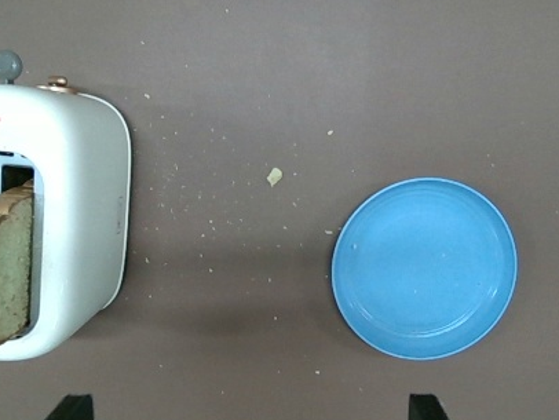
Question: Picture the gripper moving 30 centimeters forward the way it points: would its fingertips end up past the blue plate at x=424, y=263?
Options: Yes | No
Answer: No

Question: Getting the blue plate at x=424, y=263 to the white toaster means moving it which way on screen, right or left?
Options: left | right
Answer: left

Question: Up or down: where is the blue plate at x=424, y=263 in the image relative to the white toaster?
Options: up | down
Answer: down

